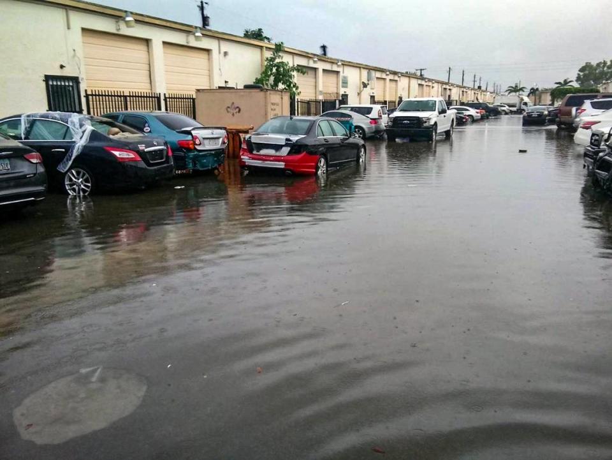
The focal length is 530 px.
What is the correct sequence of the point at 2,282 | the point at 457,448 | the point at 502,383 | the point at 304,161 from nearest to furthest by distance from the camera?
1. the point at 457,448
2. the point at 502,383
3. the point at 2,282
4. the point at 304,161

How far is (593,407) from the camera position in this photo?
3.18m

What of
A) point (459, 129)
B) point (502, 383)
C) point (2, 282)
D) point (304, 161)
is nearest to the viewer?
point (502, 383)

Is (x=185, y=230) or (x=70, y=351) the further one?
(x=185, y=230)

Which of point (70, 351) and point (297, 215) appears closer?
point (70, 351)

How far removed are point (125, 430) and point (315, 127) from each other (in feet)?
34.8

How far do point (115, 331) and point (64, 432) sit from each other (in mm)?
1308

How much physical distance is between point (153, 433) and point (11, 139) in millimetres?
6825

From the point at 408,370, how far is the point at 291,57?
2854cm

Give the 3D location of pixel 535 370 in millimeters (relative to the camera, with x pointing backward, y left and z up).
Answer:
(-3584, -1548, -949)

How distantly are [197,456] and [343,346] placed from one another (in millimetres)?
1496

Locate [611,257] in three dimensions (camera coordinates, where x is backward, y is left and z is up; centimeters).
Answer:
(-612, -351, -32)

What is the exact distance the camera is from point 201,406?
10.4 ft

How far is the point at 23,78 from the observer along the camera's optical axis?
15.6 meters

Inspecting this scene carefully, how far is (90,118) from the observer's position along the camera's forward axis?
10438 mm

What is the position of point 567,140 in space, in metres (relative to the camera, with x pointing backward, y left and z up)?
(-24.30, -11.95, 4.08)

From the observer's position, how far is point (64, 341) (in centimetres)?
403

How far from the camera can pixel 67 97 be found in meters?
16.9

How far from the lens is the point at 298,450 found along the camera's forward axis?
2783mm

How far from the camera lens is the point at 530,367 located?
3635 mm

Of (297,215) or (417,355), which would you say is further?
(297,215)

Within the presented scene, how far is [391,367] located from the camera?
3623 millimetres

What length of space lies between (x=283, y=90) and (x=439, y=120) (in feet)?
27.9
